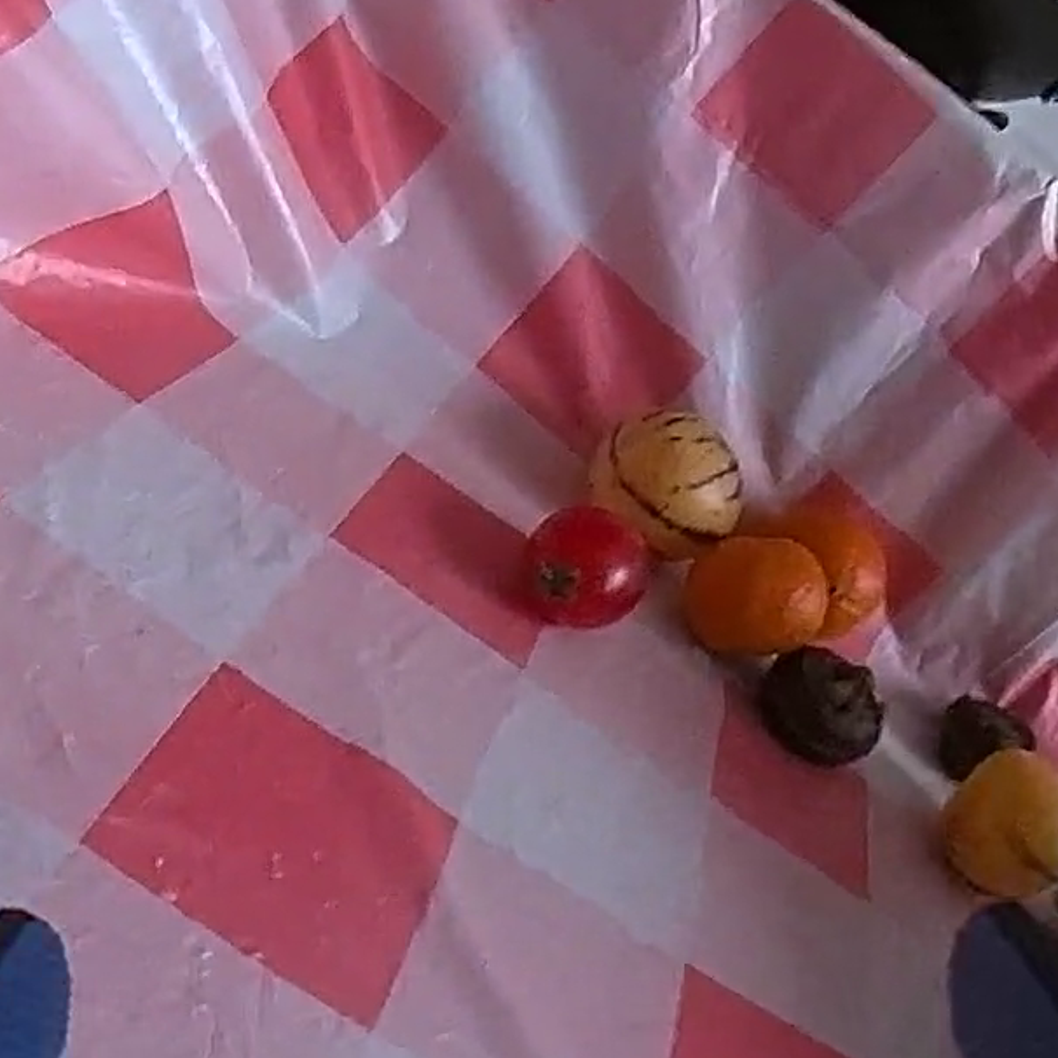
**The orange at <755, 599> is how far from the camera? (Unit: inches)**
12 inches

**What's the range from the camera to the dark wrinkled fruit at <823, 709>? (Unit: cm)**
29 centimeters

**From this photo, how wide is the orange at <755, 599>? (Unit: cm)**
4 centimeters

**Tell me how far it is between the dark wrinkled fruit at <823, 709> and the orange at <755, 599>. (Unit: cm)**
4 centimeters

